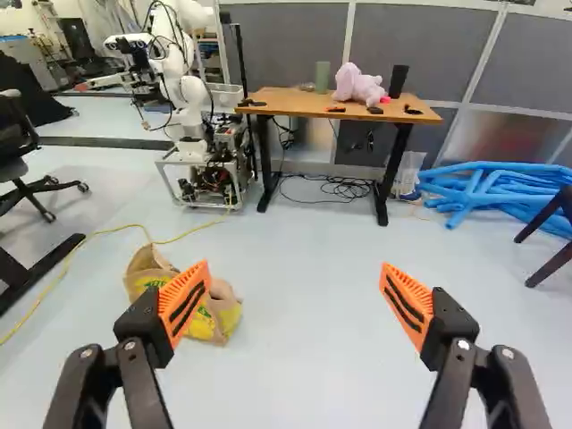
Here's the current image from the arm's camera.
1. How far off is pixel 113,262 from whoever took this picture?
123.3 centimetres, roughly.
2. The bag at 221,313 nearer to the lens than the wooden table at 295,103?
yes
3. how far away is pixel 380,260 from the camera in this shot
I'd estimate 126.1 centimetres.
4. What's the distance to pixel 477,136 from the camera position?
162.8 centimetres.
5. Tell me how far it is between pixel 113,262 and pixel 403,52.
Around 225.6 centimetres.
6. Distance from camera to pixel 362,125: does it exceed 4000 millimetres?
no
